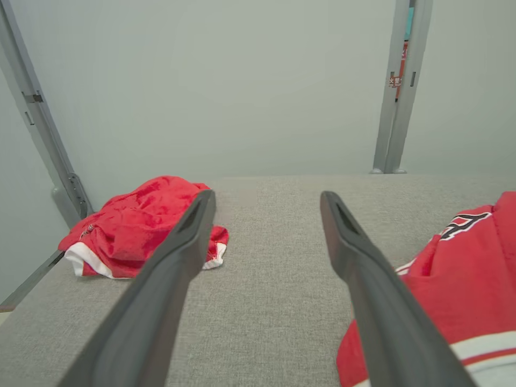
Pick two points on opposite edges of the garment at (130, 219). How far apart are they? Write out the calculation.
Physical span ≈ 18.0 cm
Edges: (83, 275), (169, 176)
Span in the image = √((169 - 83)² + (275 - 176)²) = 131 px
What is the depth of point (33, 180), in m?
0.679
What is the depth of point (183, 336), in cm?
21.9
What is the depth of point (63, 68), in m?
0.698
